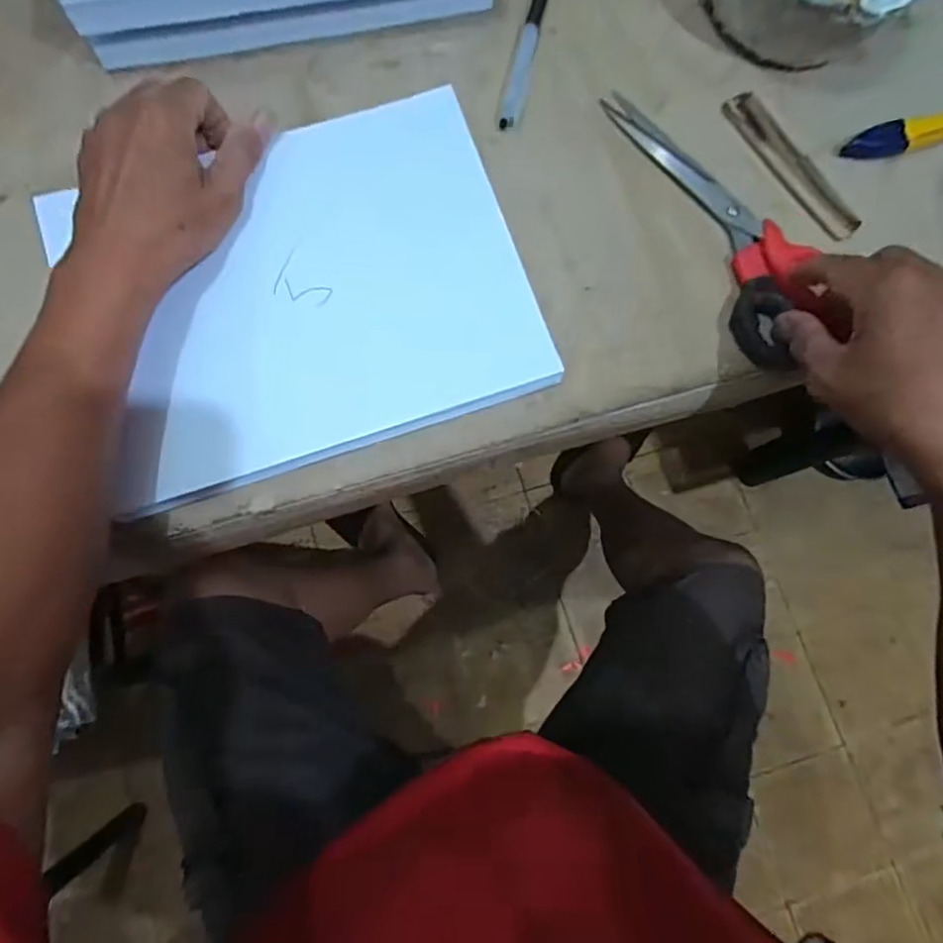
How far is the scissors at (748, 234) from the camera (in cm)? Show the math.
Opposite edges: (617, 92), (776, 372)
Physical size parallel to the image plane ≈ 21.3 cm
Apparent size = sqrt((776 - 617)^2 + (372 - 92)^2) = 322 px
Focal length ≈ 590 px
Depth = focal length * physical size / apparent size = 590 * 21.3 / 322 = 39.0 cm
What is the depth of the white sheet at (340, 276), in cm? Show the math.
Opposite edges: (116, 499), (560, 356)
Physical size parallel to the image plane ≈ 29.2 cm
Apparent size = sqrt((560 - 116)^2 + (499 - 356)^2) = 466 px
Depth = focal length * physical size / apparent size = 590 * 29.2 / 466 = 37.0 cm
